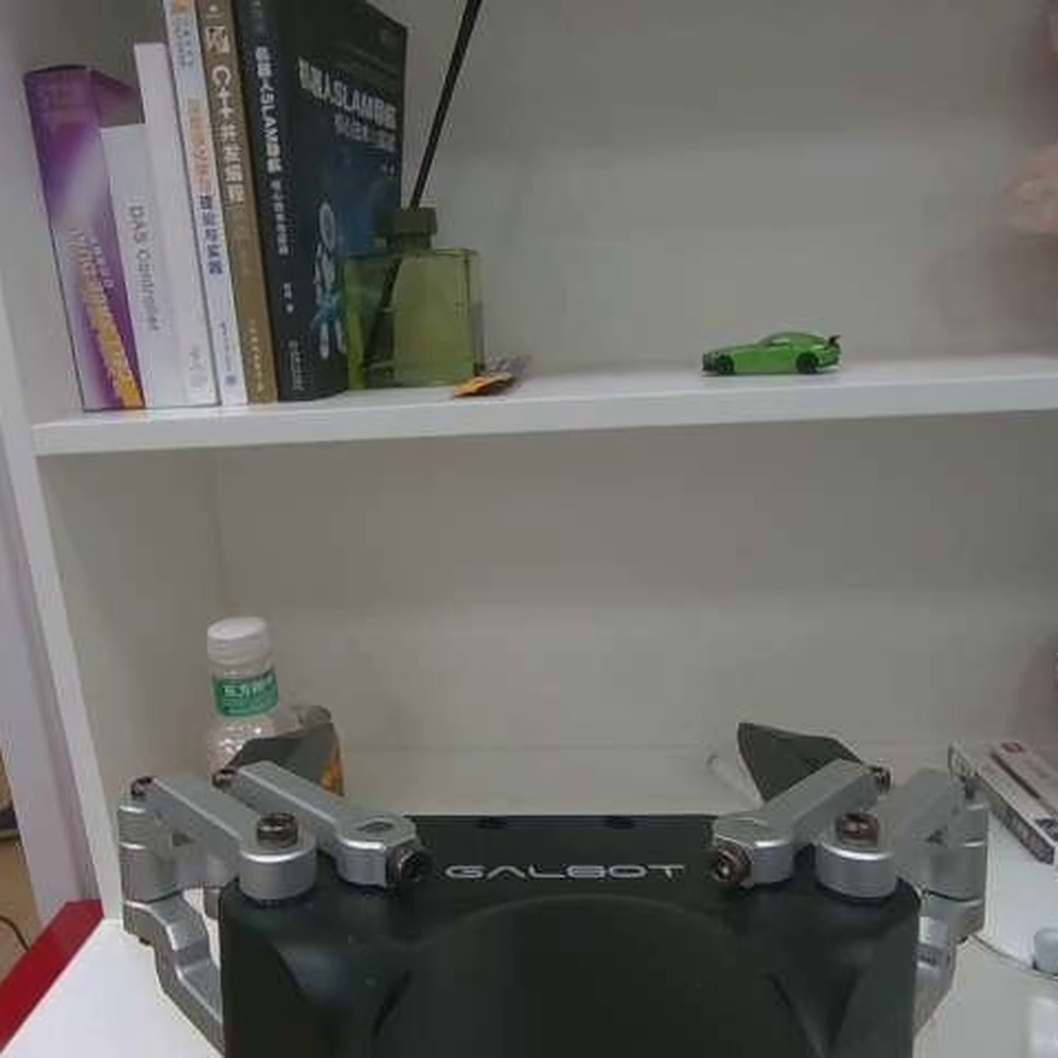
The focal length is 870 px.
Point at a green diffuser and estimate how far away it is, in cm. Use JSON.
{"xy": [413, 309], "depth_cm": 58.1}
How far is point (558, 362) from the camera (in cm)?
70.3
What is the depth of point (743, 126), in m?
0.65
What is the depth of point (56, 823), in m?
0.87
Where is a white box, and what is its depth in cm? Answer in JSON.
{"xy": [1041, 801], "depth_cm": 63.3}
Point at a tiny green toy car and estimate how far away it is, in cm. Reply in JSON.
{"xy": [774, 355], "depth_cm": 52.4}
